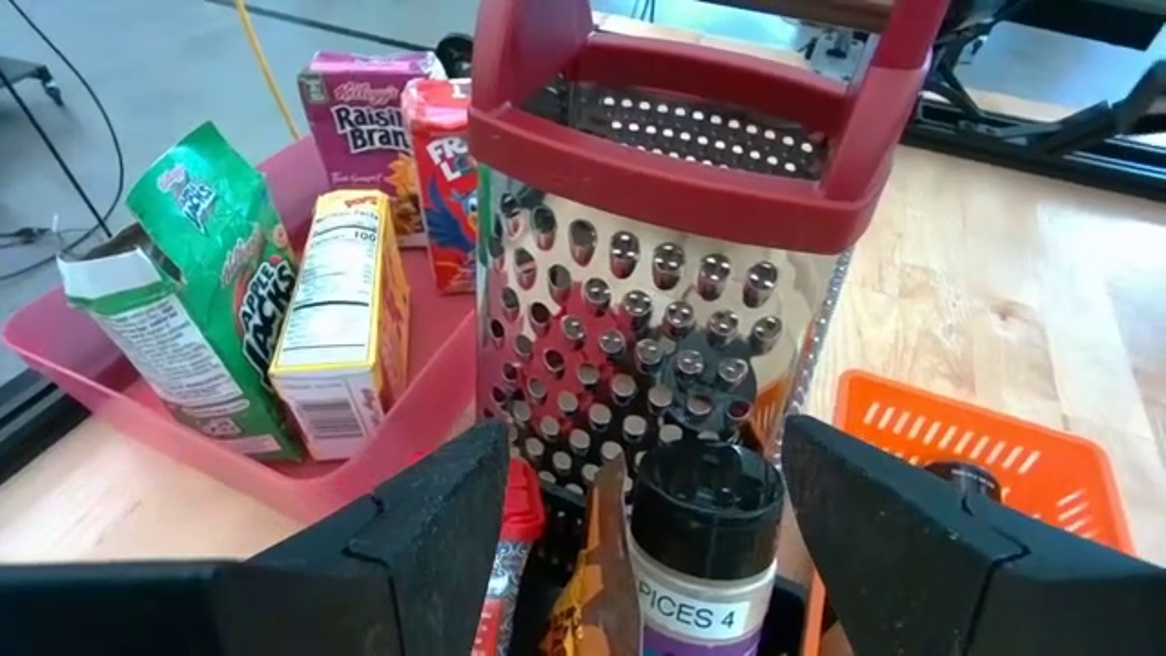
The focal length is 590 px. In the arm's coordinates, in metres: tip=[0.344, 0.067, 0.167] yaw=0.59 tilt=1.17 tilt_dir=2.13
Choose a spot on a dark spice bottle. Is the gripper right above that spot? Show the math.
Dark spice bottle: at (702, 545)
Where the gripper would land: (614, 565)
Error right in the picture ≈ 0.025 m
Error up in the picture ≈ 0.011 m
Picture right, in the arm's axes = (cos(yaw), sin(yaw)) = (cos(0.59), sin(0.59)) = (0.831, 0.556)
Picture up, in the arm's axes = (-sin(yaw), cos(yaw)) = (-0.556, 0.831)
Move = error right × picture right + error up × picture up = 0.025 × (0.831, 0.556) + 0.011 × (-0.556, 0.831) = (0.015, 0.023) m
New position = tip + move = (0.344, 0.067) + (0.015, 0.023) = (0.359, 0.090) m
Distance to move = √(0.015² + 0.023²) = 0.027 m
Lined up (within 0.02 m)? 0.027 ≥ 0.02, so no
